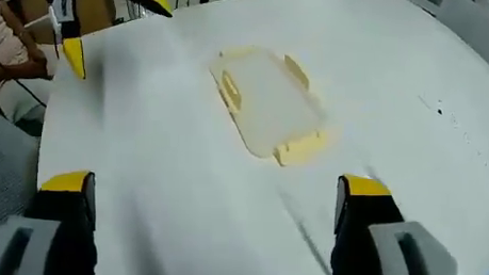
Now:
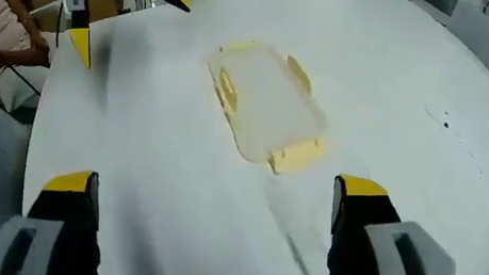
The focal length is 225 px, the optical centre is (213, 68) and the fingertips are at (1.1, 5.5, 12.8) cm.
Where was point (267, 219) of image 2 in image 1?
[278, 208]
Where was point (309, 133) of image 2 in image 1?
[310, 127]
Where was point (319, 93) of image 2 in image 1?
[317, 89]
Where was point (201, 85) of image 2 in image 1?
[204, 89]
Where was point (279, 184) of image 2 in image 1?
[286, 175]
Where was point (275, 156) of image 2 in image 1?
[280, 150]
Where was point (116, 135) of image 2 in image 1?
[122, 141]
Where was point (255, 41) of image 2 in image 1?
[254, 45]
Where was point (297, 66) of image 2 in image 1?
[295, 65]
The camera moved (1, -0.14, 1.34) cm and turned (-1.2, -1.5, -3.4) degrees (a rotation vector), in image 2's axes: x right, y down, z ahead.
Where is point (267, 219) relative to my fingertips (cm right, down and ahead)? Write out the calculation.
In image 1: (278, 208)
Lens distortion: too large to triangulate
Estimated depth: about 16.2 cm
Right of the camera: about 4.8 cm
Down from the camera: about 13.2 cm
Offset = (right, down, depth) - fingertips = (4.8, 13.2, 16.2) - (1.1, 5.5, 12.8) = (3.7, 7.7, 3.4) cm
Between the fingers? no
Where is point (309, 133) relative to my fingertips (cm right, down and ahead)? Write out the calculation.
In image 1: (310, 127)
Lens distortion: too large to triangulate
Estimated depth: about 22.8 cm
Right of the camera: about 10.7 cm
Down from the camera: about 7.3 cm
Offset = (right, down, depth) - fingertips = (10.7, 7.3, 22.8) - (1.1, 5.5, 12.8) = (9.6, 1.8, 10.0) cm
Between the fingers? no
